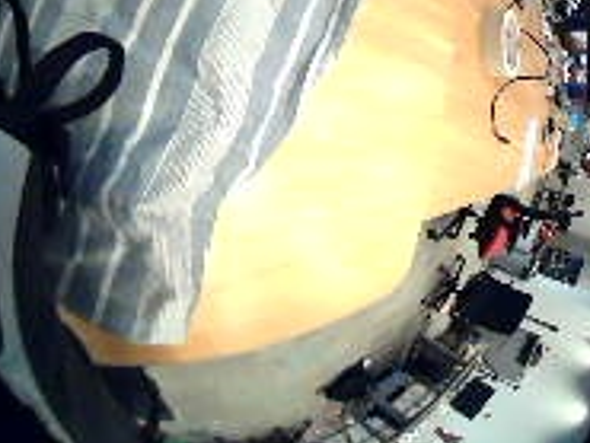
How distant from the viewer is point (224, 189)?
9.5cm

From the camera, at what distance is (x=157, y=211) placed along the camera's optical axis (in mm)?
85

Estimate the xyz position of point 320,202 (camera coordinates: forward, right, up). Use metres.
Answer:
(0.127, 0.013, 0.009)

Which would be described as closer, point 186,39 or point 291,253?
point 186,39

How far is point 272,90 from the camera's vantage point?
8.3cm

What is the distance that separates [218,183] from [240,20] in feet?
0.19

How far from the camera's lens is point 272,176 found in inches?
4.33

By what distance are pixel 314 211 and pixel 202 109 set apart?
7.3 cm

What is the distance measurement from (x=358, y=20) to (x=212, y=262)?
0.446 feet

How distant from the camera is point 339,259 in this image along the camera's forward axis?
0.15m

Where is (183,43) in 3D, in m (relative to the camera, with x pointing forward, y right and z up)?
(0.062, -0.039, 0.052)

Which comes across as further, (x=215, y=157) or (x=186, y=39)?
(x=215, y=157)

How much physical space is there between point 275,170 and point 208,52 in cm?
5.7

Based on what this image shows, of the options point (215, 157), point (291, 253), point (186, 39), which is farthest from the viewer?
point (291, 253)

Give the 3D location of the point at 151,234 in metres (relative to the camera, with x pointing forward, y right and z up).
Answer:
(0.087, -0.051, -0.007)

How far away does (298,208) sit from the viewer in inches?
4.84

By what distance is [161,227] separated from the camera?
0.288 feet

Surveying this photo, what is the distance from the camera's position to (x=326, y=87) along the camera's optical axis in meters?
0.10

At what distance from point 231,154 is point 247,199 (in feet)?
0.08

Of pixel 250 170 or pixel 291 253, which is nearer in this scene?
pixel 250 170

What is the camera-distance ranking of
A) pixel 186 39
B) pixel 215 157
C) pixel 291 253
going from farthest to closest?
pixel 291 253, pixel 215 157, pixel 186 39

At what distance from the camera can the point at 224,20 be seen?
0.06 meters
